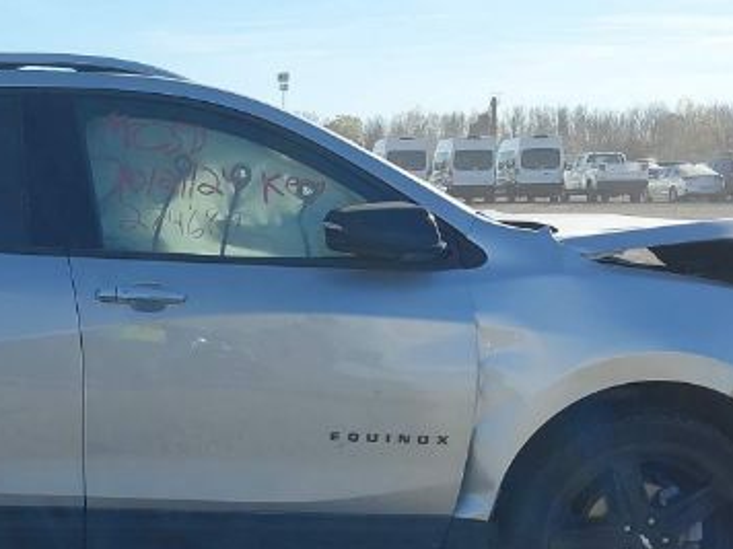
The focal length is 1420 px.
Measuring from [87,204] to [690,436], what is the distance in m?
2.21

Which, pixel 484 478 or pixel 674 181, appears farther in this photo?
pixel 674 181

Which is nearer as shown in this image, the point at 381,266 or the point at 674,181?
the point at 381,266

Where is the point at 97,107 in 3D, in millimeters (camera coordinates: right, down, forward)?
(-927, -579, 4906)

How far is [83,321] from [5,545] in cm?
82

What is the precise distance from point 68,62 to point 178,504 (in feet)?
5.45

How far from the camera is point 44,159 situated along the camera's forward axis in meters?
4.82

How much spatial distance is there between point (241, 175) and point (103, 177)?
473mm

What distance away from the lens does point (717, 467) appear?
16.6 feet

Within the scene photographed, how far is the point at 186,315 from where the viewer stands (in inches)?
183

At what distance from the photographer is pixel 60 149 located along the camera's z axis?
4.84 m

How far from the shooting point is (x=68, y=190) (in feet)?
15.7

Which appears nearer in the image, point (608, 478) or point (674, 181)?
point (608, 478)

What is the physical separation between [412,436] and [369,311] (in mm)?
453

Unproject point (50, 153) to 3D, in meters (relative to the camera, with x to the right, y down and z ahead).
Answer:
(-1.08, -0.42, 4.83)

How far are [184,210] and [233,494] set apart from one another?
0.98m

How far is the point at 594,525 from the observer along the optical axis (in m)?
5.02

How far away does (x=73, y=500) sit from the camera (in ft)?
15.3

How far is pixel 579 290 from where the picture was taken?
16.4ft

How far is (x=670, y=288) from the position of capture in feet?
16.8

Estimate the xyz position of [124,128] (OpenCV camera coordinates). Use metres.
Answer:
(-0.83, -0.51, 4.90)
